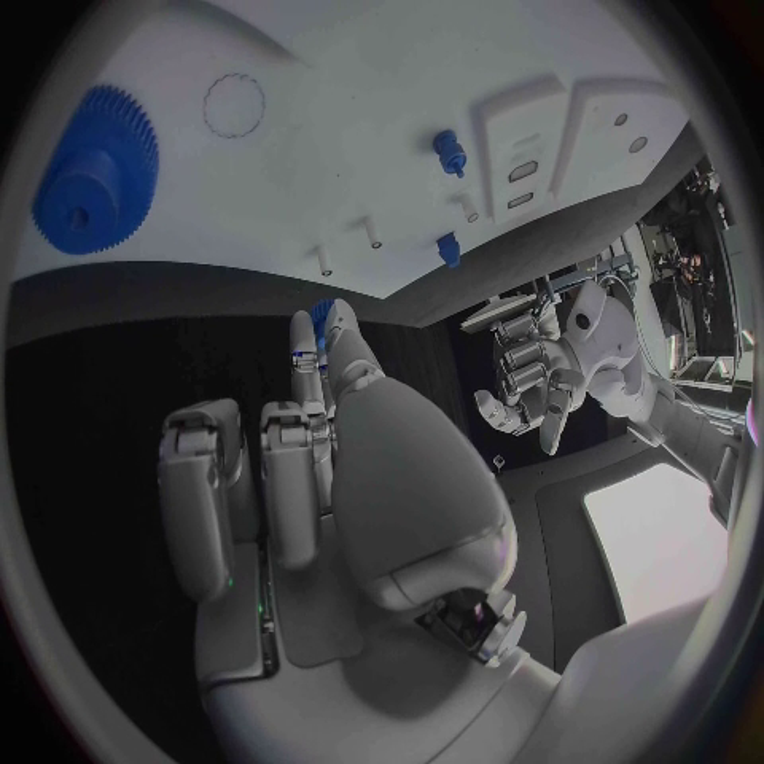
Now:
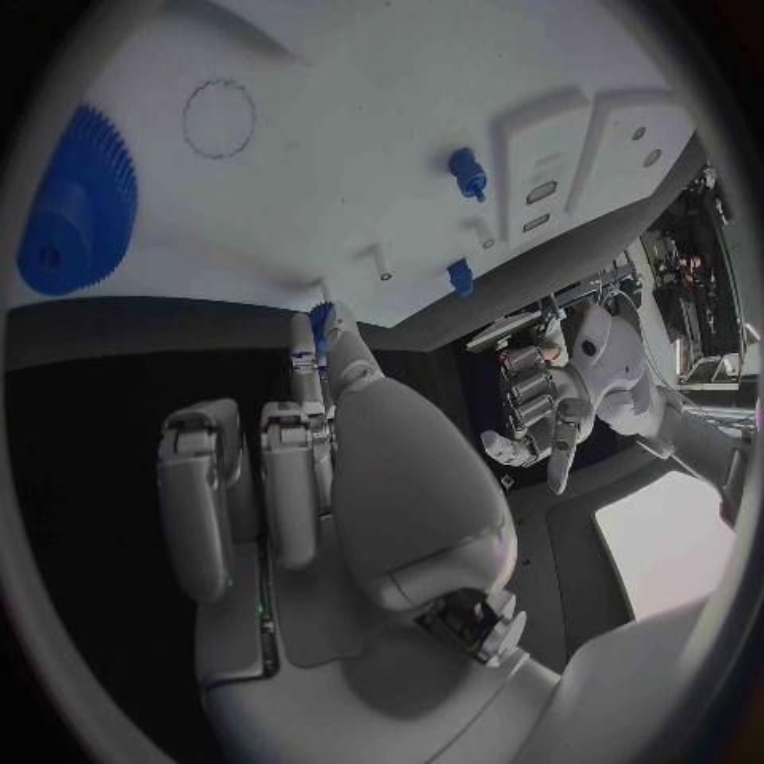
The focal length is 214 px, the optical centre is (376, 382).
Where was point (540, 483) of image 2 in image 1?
[530, 464]
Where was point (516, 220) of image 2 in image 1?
[500, 197]
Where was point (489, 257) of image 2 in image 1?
[476, 231]
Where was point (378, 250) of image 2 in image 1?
[369, 221]
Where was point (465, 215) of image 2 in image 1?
[451, 191]
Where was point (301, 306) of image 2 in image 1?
[299, 273]
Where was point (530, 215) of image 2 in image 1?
[514, 193]
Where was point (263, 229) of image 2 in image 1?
[267, 201]
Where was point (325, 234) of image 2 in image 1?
[322, 206]
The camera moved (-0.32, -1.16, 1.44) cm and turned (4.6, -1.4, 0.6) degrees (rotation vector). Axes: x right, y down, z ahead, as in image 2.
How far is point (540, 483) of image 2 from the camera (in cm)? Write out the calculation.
Same point in image 1: (530, 464)
Lens distortion: too large to triangulate
Depth by eye ≈ 256.3 cm
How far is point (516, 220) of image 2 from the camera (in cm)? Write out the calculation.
Same point in image 1: (500, 197)
Lens distortion: too large to triangulate
Depth by eye ≈ 12.0 cm
